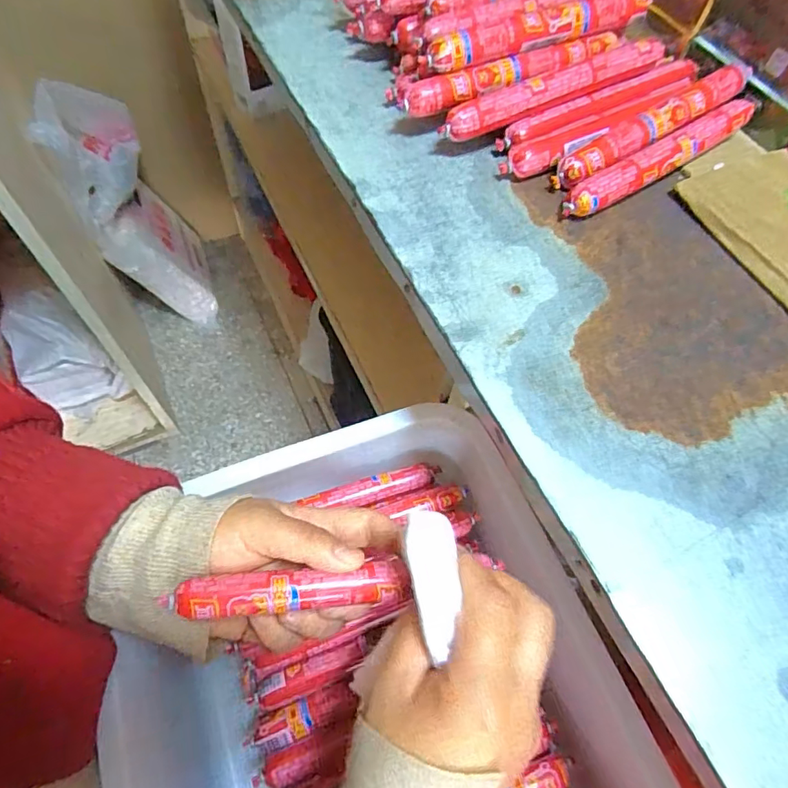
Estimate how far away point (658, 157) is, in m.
0.310
